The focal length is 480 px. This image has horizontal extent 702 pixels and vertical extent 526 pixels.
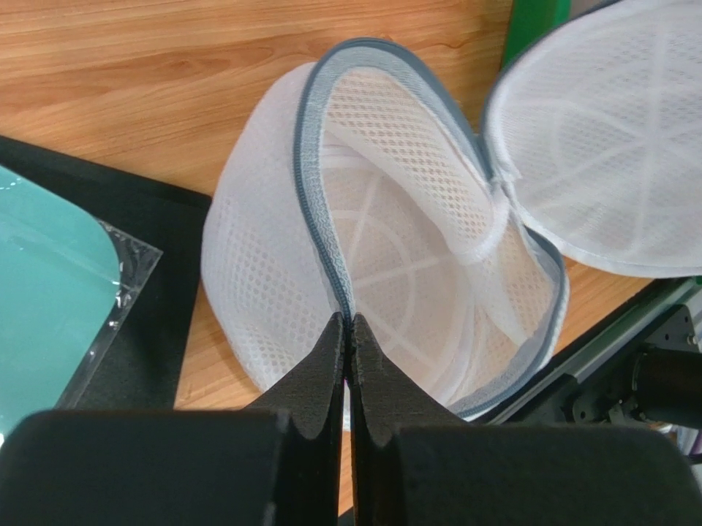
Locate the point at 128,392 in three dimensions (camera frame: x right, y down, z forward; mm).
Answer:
(-101, 59, 214)

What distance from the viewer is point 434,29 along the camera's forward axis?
0.329 m

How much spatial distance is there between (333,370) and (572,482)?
0.071 meters

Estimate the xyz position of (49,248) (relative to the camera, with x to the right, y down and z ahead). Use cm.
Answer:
(-13.0, -0.6, 20.3)

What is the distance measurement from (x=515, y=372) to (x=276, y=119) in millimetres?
125

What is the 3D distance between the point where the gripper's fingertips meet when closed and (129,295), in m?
0.122

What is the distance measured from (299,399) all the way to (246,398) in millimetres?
179

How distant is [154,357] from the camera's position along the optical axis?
0.723ft

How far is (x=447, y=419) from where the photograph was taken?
2.92 inches

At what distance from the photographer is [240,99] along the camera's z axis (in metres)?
0.256

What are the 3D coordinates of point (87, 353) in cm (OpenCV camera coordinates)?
(-11.6, 4.0, 20.7)

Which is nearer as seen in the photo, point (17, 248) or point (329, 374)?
point (329, 374)

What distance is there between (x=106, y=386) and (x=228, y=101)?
0.507 feet

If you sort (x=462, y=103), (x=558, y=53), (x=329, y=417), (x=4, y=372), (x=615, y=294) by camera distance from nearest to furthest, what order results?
(x=329, y=417)
(x=558, y=53)
(x=4, y=372)
(x=462, y=103)
(x=615, y=294)

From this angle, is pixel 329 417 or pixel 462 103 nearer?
pixel 329 417

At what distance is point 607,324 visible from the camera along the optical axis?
413mm

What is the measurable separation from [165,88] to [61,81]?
45mm

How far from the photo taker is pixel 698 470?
0.470 meters

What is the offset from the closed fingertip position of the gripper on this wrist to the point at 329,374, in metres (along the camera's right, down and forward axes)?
(-0.003, 0.002, -0.053)

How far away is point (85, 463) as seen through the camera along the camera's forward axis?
0.031m

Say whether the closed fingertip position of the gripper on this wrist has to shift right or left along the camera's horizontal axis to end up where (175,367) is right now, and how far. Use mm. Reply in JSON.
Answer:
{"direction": "left", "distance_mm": 83}

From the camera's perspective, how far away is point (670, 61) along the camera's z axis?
16.6cm

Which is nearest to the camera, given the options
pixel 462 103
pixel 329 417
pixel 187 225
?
pixel 329 417

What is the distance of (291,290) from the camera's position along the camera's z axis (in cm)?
15.2

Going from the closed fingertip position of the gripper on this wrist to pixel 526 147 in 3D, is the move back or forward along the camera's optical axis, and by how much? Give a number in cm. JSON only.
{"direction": "forward", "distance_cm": 3.6}

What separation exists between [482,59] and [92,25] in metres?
0.258

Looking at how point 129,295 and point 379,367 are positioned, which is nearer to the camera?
point 379,367
